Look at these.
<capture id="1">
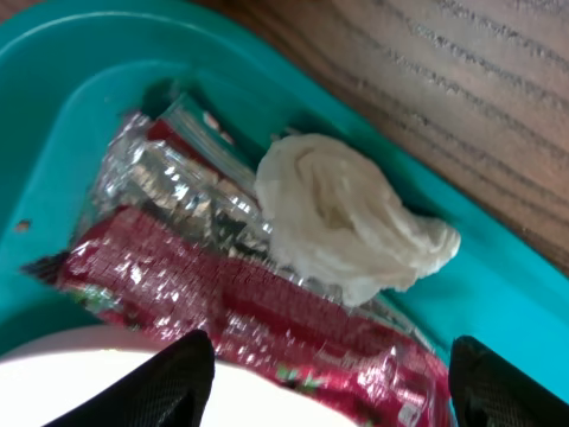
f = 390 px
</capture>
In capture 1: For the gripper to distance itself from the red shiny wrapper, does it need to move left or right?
Right.

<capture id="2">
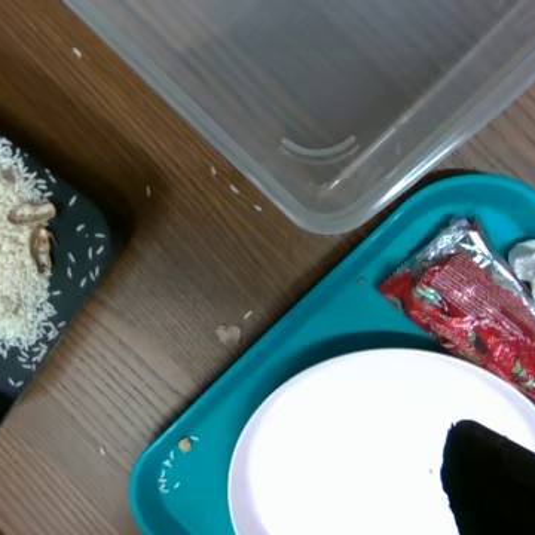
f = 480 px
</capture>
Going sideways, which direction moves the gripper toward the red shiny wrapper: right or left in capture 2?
Right.

